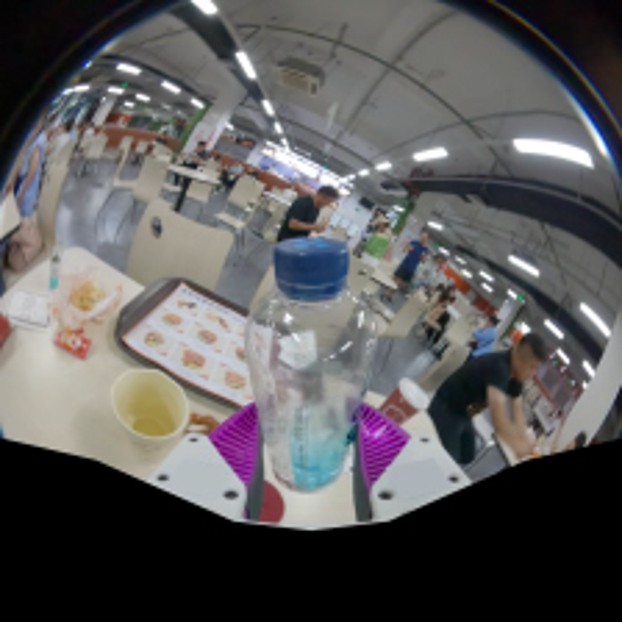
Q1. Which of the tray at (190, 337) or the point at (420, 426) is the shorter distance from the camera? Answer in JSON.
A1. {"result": "tray at (190, 337)"}

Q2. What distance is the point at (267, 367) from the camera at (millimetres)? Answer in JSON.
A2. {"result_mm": 87}

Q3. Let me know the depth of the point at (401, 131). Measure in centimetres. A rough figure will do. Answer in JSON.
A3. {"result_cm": 366}

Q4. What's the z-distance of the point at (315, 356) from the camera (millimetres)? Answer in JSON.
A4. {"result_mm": 83}

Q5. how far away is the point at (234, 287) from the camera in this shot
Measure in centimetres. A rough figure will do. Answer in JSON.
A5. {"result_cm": 239}

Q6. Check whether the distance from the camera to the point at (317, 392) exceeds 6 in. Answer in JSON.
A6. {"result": false}

